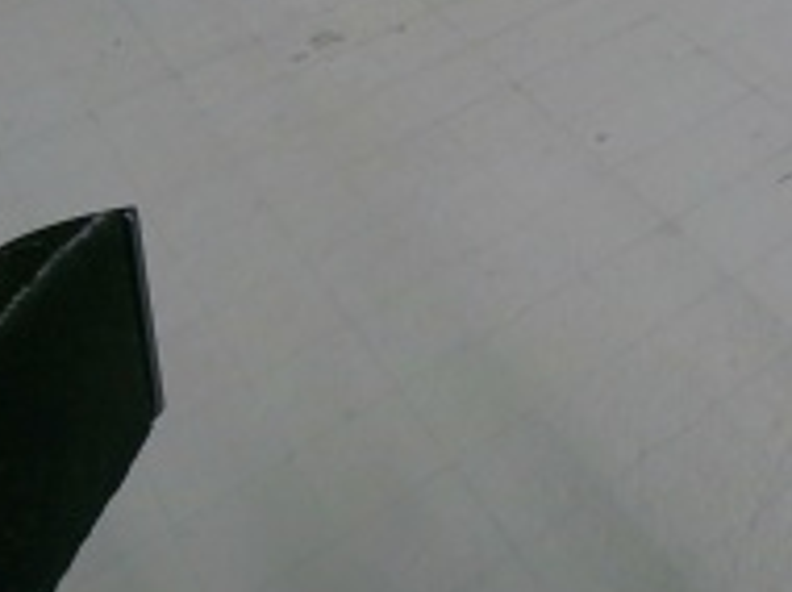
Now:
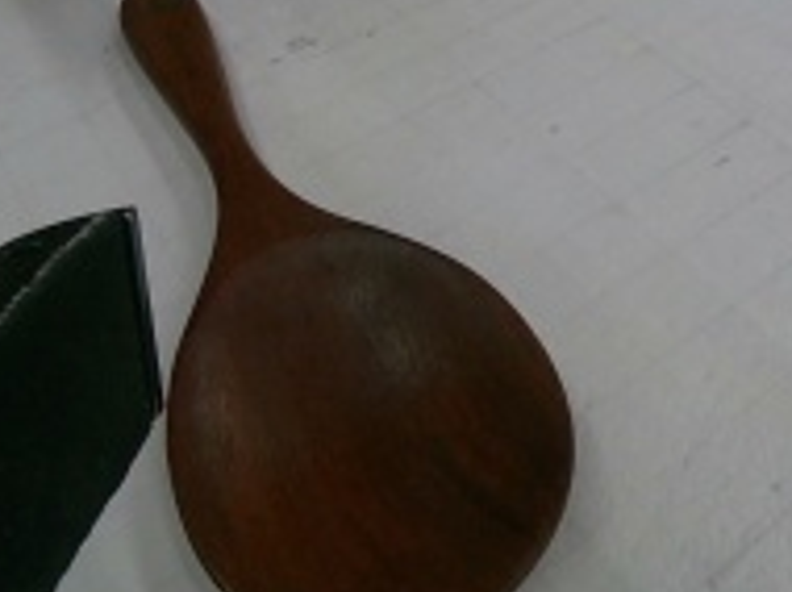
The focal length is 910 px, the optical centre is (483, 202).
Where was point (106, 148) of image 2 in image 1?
[115, 149]
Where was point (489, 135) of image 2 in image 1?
[530, 143]
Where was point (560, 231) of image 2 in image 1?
[609, 252]
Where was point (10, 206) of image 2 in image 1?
[10, 212]
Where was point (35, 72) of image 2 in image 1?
[41, 66]
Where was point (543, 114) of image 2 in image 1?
[589, 121]
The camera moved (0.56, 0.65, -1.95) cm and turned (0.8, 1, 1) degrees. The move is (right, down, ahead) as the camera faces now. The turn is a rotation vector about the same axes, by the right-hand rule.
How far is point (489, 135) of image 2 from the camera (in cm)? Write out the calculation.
Match in image 1: (530, 143)
Lens distortion: small
Corrected for the turn = (530, 143) rotated by (-0.8, -1, -1) degrees = (513, 155)
Shift in x = 513 - 489 = 24 px
Pixels from centre = 513 - 483 = 30 px
Depth = (focal length * move right - pixels from centre * move ahead) / shift = (910 * 0.56 - 30 * (-1.95)) / 24 = (509.6 - (-58.5)) / 24 = 568.1 / 24 = 23.7 cm
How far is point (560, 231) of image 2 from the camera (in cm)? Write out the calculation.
Match in image 1: (609, 252)
Lens distortion: small
Corrected for the turn = (609, 252) rotated by (-0.8, -1, -1) degrees = (594, 263)
Shift in x = 594 - 560 = 34 px
Pixels from centre = 594 - 483 = 111 px
Depth = (focal length * move right - pixels from centre * move ahead) / shift = (910 * 0.56 - 111 * (-1.95)) / 34 = (509.6 - (-216.45)) / 34 = 726.05 / 34 = 21.4 cm
